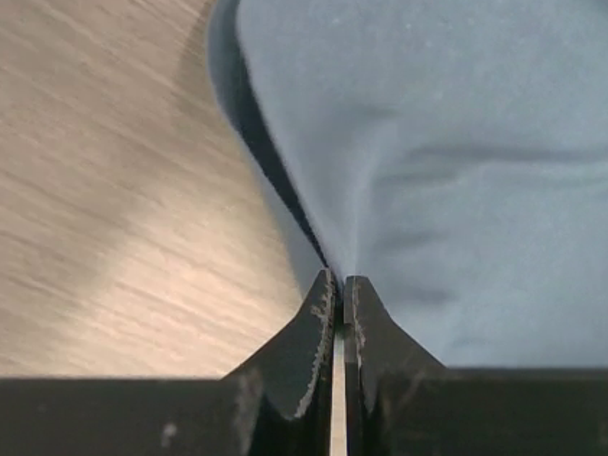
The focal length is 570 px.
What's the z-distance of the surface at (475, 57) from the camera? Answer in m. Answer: 0.322 metres.
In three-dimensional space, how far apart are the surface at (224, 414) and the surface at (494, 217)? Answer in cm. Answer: ~33.9 centimetres
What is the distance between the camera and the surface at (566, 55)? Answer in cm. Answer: Looks like 34.0 centimetres.
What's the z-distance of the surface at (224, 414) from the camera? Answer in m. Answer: Around 0.033 metres.
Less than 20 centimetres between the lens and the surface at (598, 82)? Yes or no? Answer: No
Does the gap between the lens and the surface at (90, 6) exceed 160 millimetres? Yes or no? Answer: Yes
